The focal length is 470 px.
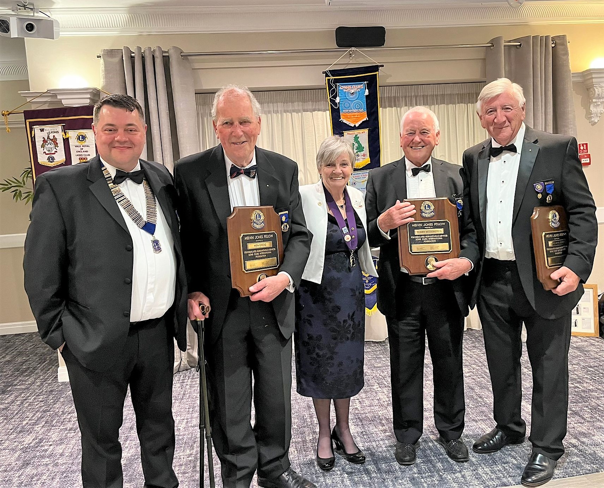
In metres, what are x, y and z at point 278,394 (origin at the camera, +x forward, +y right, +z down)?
(2.17, -0.11, 0.70)

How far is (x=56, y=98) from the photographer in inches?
162

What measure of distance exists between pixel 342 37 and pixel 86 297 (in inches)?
140

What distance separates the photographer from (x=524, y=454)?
252 centimetres

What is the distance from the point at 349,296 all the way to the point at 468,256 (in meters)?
0.63

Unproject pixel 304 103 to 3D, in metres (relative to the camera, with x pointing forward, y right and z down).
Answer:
(4.78, 0.03, -1.43)

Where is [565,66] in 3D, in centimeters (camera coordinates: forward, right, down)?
(454, 255, -172)

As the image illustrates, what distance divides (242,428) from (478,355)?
2.81 metres

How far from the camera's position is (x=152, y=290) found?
189 centimetres

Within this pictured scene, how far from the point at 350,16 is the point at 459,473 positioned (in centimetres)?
393

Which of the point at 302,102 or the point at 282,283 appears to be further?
the point at 302,102

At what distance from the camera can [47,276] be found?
1765mm

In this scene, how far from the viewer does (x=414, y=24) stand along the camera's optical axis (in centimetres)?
453

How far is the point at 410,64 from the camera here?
181 inches

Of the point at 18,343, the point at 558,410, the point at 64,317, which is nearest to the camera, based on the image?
the point at 64,317

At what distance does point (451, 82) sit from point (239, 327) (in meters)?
3.83

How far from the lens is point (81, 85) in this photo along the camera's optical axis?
4.22 m

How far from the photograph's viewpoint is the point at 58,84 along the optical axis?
4.22m

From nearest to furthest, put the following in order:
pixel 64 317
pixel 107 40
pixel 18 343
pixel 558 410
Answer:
pixel 64 317
pixel 558 410
pixel 107 40
pixel 18 343

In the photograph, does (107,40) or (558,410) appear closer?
(558,410)

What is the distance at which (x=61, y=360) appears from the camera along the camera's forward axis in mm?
4215

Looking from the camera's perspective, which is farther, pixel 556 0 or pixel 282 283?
pixel 556 0

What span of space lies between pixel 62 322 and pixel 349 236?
133 cm
